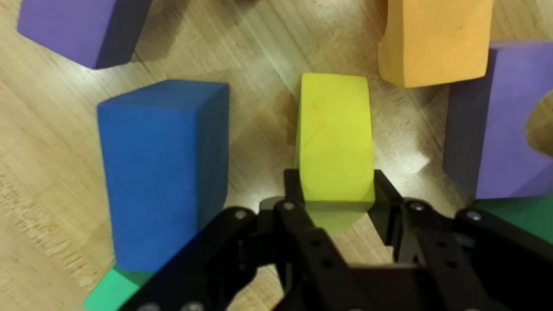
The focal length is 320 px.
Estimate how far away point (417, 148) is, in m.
0.20
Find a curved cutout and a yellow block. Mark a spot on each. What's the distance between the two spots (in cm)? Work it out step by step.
Curved cutout: at (514, 125), depth ≈ 15.1 cm
Yellow block: at (336, 129), depth ≈ 16.4 cm
Offset in the image plane ≈ 8.3 cm
Depth offset = 16.4 − 15.1 = 1.3 cm
Total distance = √(offset in the image plane² + depth offset²) = √(8.3² + 1.3²) = 8.4 cm
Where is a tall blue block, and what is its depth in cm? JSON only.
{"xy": [151, 172], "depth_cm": 12.4}
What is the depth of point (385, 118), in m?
0.19
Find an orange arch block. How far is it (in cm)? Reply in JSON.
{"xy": [445, 42], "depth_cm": 14.0}
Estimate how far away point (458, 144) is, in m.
0.18
